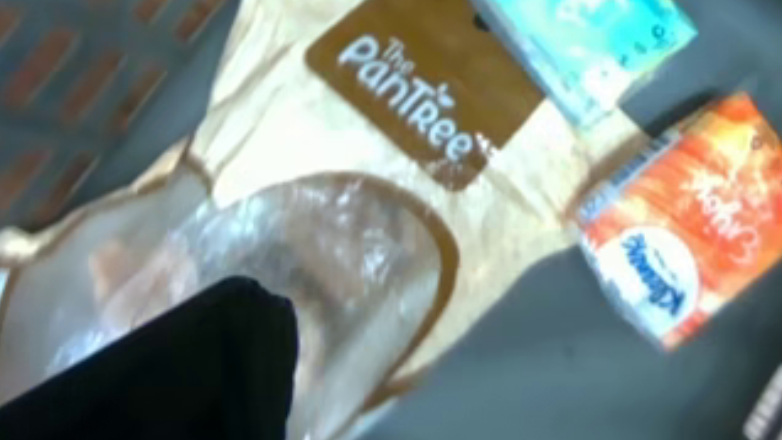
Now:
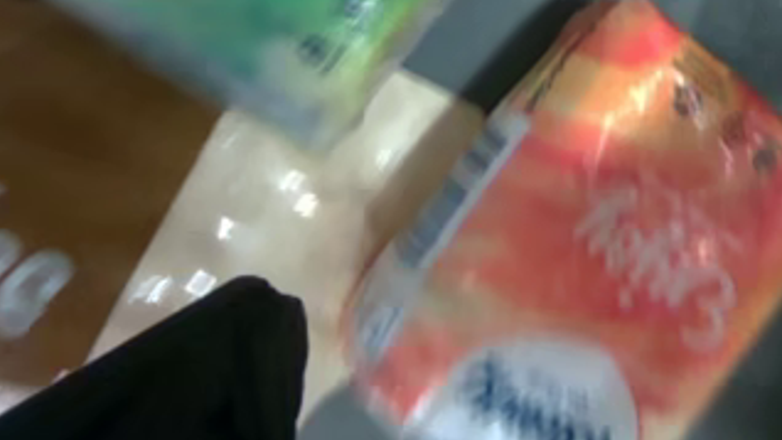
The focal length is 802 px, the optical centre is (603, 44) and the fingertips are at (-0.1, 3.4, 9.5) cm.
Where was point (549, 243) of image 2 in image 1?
[679, 189]
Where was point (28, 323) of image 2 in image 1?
[458, 157]
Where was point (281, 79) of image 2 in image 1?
[587, 83]
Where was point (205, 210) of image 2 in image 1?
[526, 140]
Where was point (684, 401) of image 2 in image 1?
[724, 288]
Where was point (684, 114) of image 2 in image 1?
[754, 149]
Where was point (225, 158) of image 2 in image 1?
[540, 120]
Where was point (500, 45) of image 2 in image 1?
[664, 110]
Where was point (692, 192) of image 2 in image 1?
[749, 188]
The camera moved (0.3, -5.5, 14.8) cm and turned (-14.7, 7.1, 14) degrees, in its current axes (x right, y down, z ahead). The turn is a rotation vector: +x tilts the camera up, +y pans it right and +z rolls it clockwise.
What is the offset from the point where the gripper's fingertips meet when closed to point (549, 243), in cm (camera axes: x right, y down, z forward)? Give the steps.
In image 1: (679, 189)
Lens distortion: small
Without the rotation = (679, 189) rotated by (14.7, -7.1, -14) degrees = (587, -27)
Parallax in y = -27 - 243 = -270 px
Pixels from centre = -27 - 44 = -71 px
Depth = (focal length * move down - pixels from centre * move ahead) / parallax = (802 * (-5.5) - (-71) * 14.8) / (-270) = (-4411 - (-1050.8)) / (-270) = -3360.2 / (-270) = 12.4 cm
Right of the camera = (x - centre x) * depth / focal length = (549 - 603) * 12.4 / 802 = -0.8 cm
Down from the camera = (y - centre y) * depth / focal length = (243 - 44) * 12.4 / 802 = 3.1 cm
Offset = (right, down, depth) - fingertips = (-0.8, 3.1, 12.4) - (-0.1, 3.4, 9.5) = (-0.7, -0.3, 2.9) cm
Between the fingers? no
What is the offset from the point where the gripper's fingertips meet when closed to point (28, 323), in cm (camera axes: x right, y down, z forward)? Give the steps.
In image 1: (458, 157)
Lens distortion: small
Without the rotation = (458, 157) rotated by (14.7, -7.1, -14) degrees = (362, -3)
Parallax in x = 362 - 28 = 334 px
Pixels from centre = 362 - 603 = -241 px
Depth = (focal length * move right - pixels from centre * move ahead) / parallax = (802 * 0.3 - (-241) * 14.8) / 334 = (240.6 - (-3566.8)) / 334 = 3807.4 / 334 = 11.4 cm
Right of the camera = (x - centre x) * depth / focal length = (28 - 603) * 11.4 / 802 = -8.2 cm
Down from the camera = (y - centre y) * depth / focal length = (323 - 44) * 11.4 / 802 = 4.0 cm
Offset = (right, down, depth) - fingertips = (-8.2, 4.0, 11.4) - (-0.1, 3.4, 9.5) = (-8.1, 0.6, 1.9) cm
Between the fingers? no
